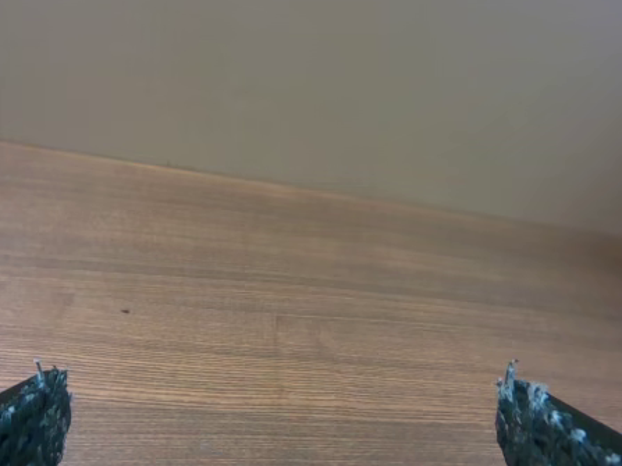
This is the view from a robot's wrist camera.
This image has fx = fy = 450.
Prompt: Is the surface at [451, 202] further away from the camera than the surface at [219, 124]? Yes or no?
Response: Yes.

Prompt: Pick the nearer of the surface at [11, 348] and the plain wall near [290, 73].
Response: The surface at [11, 348].

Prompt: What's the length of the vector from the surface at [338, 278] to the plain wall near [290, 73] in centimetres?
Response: 27.0 centimeters.

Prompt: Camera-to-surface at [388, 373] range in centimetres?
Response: 35.8 centimeters.

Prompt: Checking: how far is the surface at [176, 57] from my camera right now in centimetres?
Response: 53.1 centimeters.

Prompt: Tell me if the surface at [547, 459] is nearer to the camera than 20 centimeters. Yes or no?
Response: Yes.

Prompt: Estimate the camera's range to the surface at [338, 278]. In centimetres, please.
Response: 45.8 centimeters.

